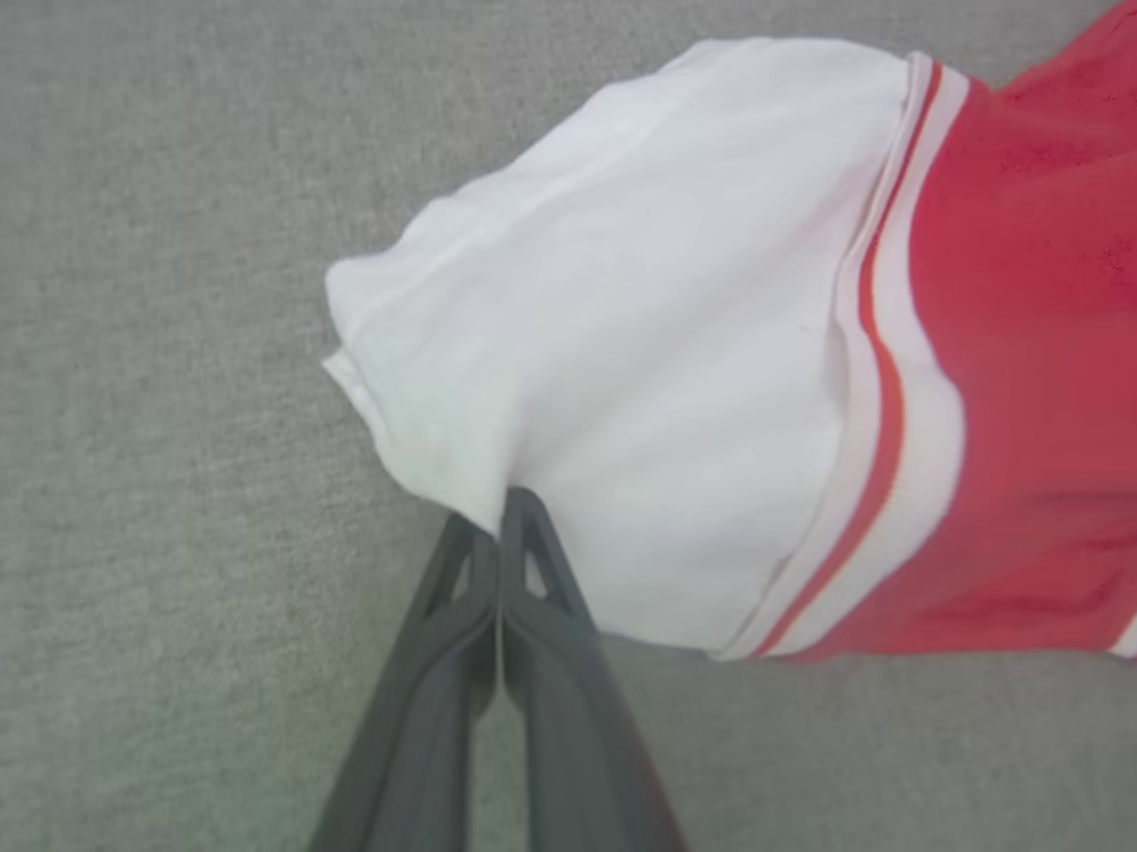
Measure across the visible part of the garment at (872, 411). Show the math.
True size ≈ 12.7 cm
Opposite edges: (872, 52), (872, 650)
Size in pixels = 650 - 52 = 598 px
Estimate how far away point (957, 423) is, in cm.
12.1
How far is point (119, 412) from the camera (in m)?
0.130
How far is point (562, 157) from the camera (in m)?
0.141
